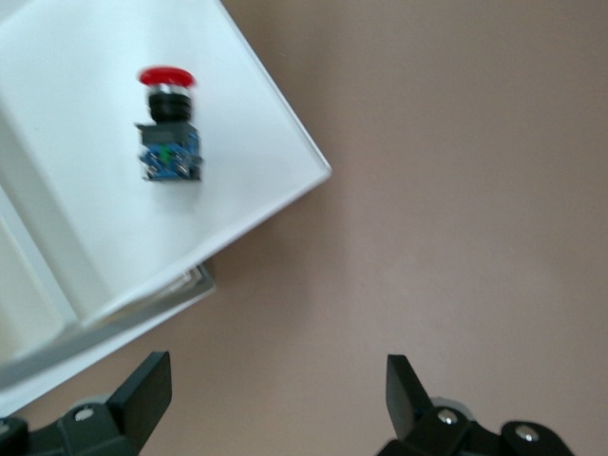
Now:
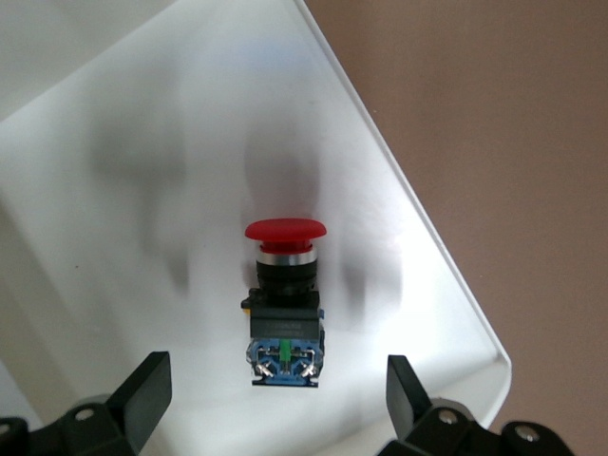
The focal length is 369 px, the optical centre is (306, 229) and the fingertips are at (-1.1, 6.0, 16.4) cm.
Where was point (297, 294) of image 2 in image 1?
[172, 114]
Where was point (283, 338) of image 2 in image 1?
[162, 144]
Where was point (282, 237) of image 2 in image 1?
[159, 74]
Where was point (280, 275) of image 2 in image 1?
[159, 99]
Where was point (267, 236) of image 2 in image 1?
[150, 74]
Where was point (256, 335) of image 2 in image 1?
[144, 143]
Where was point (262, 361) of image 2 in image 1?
[150, 163]
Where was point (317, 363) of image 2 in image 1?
[187, 162]
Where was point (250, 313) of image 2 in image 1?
[140, 127]
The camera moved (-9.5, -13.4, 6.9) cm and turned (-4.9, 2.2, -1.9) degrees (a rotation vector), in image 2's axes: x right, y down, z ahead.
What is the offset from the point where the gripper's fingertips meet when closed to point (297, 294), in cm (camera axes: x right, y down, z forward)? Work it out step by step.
In image 1: (172, 114)
Lens distortion: small
Without the rotation = (172, 114) rotated by (4.9, -2.2, 1.9) degrees = (156, 71)
Disparity in y = 71 - 294 = -223 px
Pixels from centre = 71 - 229 = -158 px
Depth = (focal length * move down - pixels from centre * move ahead) / disparity = (369 * (-13.4) - (-158) * 6.9) / (-223) = (-4944.6 - (-1090.2)) / (-223) = -3854.4 / (-223) = 17.3 cm
Right of the camera = (x - centre x) * depth / focal length = (297 - 306) * 17.3 / 369 = -0.4 cm
Down from the camera = (y - centre y) * depth / focal length = (294 - 229) * 17.3 / 369 = 3.0 cm
Offset = (right, down, depth) - fingertips = (-0.4, 3.0, 17.3) - (-1.1, 6.0, 16.4) = (0.7, -3.0, 0.9) cm
Is that point where the fingertips would close? no
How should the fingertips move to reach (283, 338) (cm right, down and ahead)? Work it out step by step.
In image 1: (162, 144)
Lens distortion: small
Without the rotation = (162, 144) rotated by (4.9, -2.2, 1.9) degrees = (145, 103)
Disparity in y = 103 - 338 = -235 px
Pixels from centre = 103 - 229 = -126 px
Depth = (focal length * move down - pixels from centre * move ahead) / disparity = (369 * (-13.4) - (-126) * 6.9) / (-235) = (-4944.6 - (-869.4)) / (-235) = -4075.2 / (-235) = 17.3 cm
Right of the camera = (x - centre x) * depth / focal length = (283 - 306) * 17.3 / 369 = -1.1 cm
Down from the camera = (y - centre y) * depth / focal length = (338 - 229) * 17.3 / 369 = 5.1 cm
Offset = (right, down, depth) - fingertips = (-1.1, 5.1, 17.3) - (-1.1, 6.0, 16.4) = (0.0, -0.9, 0.9) cm
Is that point where the fingertips would close? maybe
